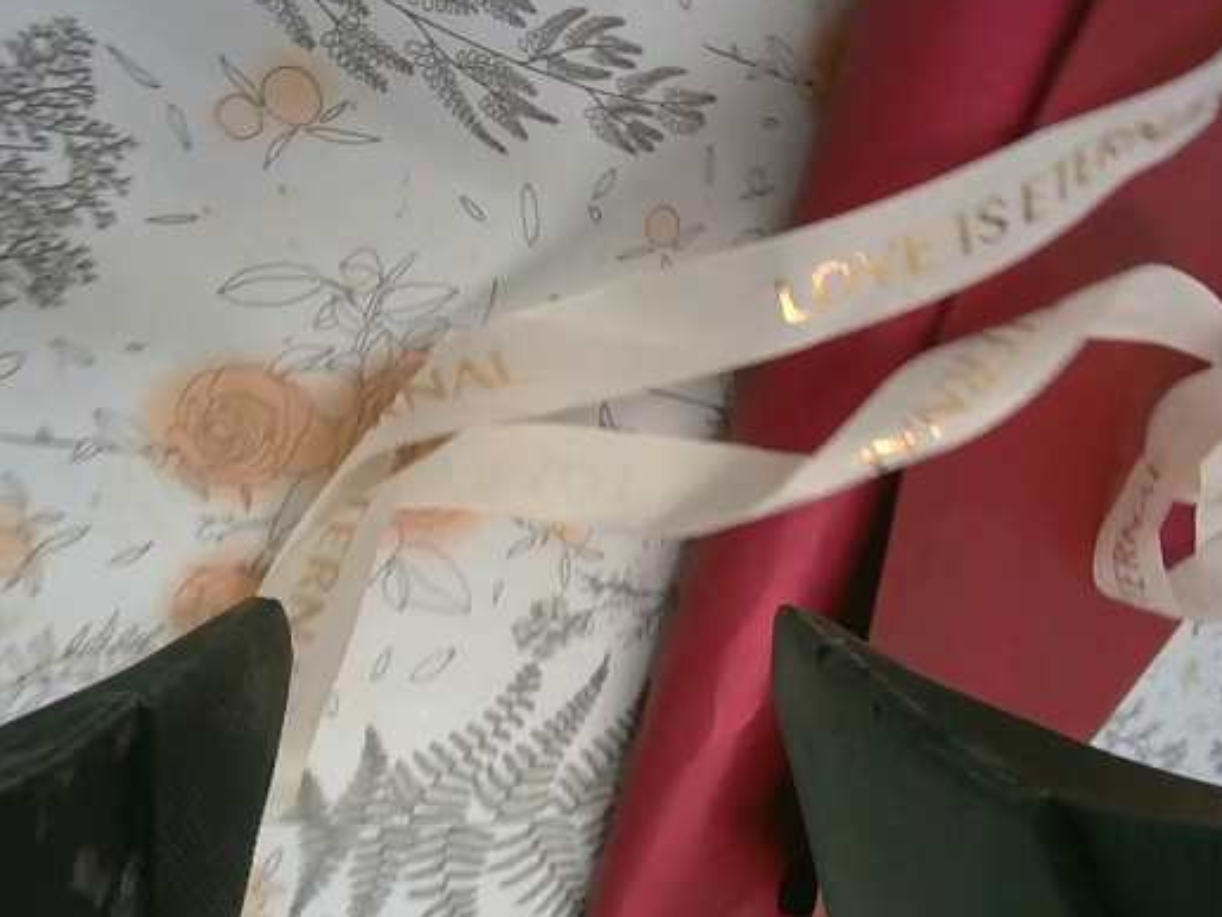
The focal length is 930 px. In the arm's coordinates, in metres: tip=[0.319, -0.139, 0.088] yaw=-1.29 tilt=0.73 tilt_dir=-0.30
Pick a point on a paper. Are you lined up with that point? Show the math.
Paper: pixel (934, 527)
Going straight down, the gripper lands at: (395, 514)
Gap right in the picture: about 0.134 m
Gap up in the picture: about -0.013 m
Picture right, in the arm's axes = (cos(yaw), sin(yaw)) = (cos(-1.29), sin(-1.29)) = (0.277, -0.961)
Picture up, in the arm's axes = (-sin(yaw), cos(yaw)) = (0.961, 0.277)
Move = gap right * picture right + gap up * picture up = 0.134 * (0.277, -0.961) + (-0.013) * (0.961, 0.277) = (0.025, -0.132) m
Goal = tip + move = (0.319, -0.139) + (0.025, -0.132) = (0.344, -0.271) m
Distance to move = sqrt(0.025^2 + (-0.132)^2) = 0.134 m
Lined up (within 0.02 m)? 0.134 >= 0.02, so no
